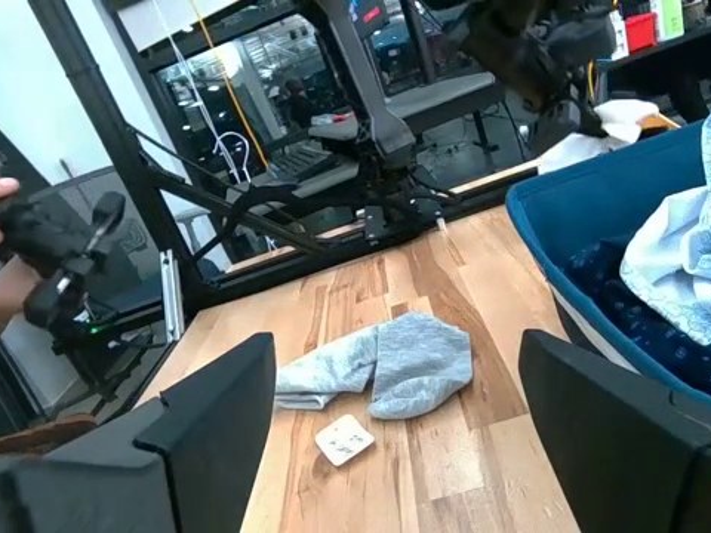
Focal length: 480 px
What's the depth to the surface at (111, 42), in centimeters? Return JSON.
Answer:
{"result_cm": 302.4}
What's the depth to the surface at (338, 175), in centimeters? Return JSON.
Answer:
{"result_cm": 114.3}
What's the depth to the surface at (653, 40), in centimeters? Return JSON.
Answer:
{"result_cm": 217.8}
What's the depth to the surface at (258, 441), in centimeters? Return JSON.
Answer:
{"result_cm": 9.2}
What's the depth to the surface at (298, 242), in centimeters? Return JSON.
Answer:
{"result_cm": 77.2}
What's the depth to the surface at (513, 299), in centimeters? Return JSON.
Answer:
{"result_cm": 47.2}
